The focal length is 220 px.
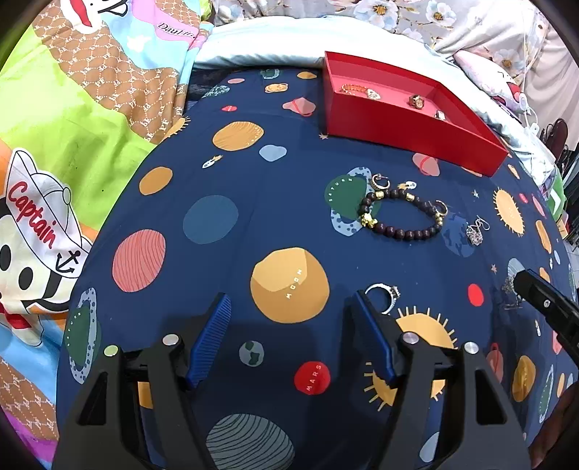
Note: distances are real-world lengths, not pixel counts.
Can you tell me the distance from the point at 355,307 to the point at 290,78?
1.201 feet

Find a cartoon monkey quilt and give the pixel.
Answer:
(72, 144)

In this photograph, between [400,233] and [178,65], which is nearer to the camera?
[400,233]

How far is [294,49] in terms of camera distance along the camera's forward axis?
321 millimetres

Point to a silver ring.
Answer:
(383, 294)

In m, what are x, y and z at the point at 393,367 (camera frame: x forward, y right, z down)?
(0.061, 0.036, 0.046)

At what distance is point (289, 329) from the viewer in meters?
0.114

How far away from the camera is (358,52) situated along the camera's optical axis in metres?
0.361

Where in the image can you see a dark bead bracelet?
(401, 216)

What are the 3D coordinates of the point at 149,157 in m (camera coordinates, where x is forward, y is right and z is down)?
(0.190, -0.146, -0.081)

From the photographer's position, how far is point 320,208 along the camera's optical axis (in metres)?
0.160

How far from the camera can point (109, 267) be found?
0.409ft

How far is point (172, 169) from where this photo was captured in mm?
179

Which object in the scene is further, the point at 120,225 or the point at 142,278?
the point at 120,225

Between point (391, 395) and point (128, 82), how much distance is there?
470 millimetres

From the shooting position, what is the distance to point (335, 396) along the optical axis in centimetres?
9.5

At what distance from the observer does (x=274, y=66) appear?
1.121 ft

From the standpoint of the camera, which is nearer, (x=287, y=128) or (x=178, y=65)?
(x=287, y=128)

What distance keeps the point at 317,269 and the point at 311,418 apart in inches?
3.50

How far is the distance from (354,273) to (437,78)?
604mm
